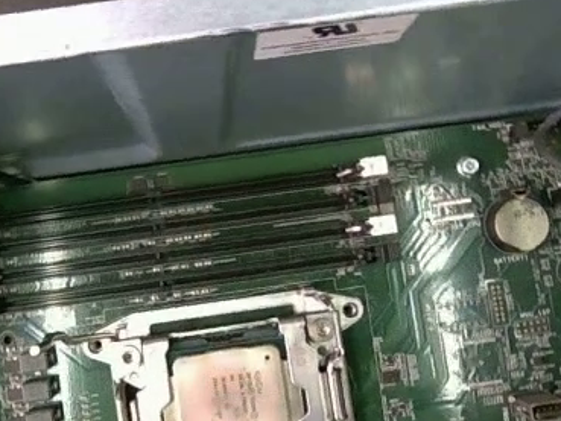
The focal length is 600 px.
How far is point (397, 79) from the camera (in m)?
0.156
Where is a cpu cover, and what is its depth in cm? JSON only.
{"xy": [326, 348], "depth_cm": 21.5}
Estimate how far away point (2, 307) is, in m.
0.218
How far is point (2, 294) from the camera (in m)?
0.219
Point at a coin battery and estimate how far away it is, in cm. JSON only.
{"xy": [517, 222], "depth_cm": 21.8}
